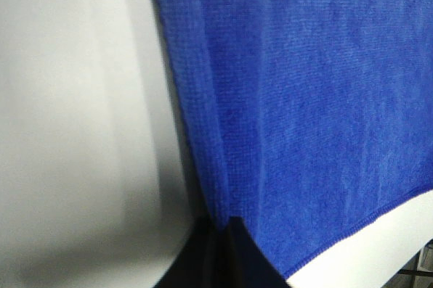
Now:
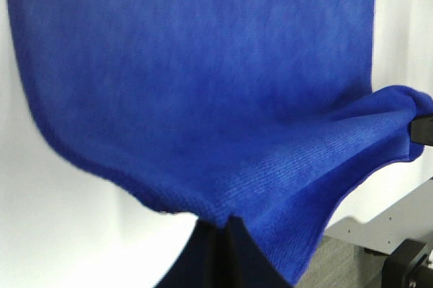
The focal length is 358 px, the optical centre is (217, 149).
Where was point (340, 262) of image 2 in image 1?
hidden
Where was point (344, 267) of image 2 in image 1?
hidden
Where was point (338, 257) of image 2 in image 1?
hidden
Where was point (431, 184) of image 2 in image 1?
out of view
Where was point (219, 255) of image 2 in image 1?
on the gripper
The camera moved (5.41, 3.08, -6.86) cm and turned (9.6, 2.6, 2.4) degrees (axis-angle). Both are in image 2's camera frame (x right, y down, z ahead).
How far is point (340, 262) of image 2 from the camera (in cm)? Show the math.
Same point in image 1: hidden, so can't triangulate
Depth by eye ≈ 209.7 cm
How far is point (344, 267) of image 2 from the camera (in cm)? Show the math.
Same point in image 1: hidden, so can't triangulate
Depth by eye ≈ 214.0 cm
